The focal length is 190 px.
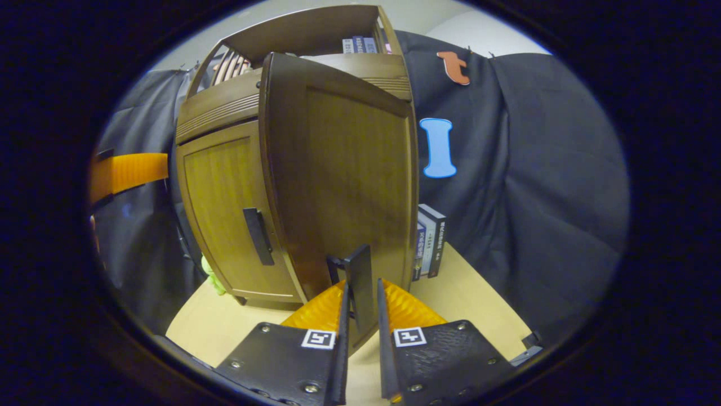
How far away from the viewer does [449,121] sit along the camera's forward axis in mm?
660

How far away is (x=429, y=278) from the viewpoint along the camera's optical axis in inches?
22.97

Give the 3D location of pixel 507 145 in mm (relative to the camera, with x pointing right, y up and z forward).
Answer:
(738, 357, 644)

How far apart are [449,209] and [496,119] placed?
23.36 inches

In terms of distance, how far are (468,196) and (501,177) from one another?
24.1 cm

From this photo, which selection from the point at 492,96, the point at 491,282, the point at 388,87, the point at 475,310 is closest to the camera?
the point at 388,87

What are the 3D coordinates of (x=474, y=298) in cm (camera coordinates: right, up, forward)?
(35.9, -33.0, 42.7)

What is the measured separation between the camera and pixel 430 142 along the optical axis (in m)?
0.691

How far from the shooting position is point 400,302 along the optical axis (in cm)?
10.0

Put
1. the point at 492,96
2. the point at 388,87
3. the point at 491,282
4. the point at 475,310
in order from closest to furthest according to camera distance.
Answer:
the point at 388,87
the point at 475,310
the point at 492,96
the point at 491,282

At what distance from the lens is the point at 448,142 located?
2.257ft

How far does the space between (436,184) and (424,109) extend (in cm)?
38.6

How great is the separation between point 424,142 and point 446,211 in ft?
1.207

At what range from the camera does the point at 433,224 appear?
1.697 feet

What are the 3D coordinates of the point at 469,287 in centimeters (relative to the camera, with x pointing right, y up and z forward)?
(37.0, -31.3, 48.3)

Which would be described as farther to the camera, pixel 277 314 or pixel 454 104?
pixel 454 104

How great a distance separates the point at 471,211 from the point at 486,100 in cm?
66.7

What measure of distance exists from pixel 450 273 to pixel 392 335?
653 mm

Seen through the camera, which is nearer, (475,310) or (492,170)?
(475,310)

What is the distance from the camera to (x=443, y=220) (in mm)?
512

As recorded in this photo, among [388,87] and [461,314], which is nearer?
[388,87]

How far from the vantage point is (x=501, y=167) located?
690 millimetres

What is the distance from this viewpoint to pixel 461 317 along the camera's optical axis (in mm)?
369
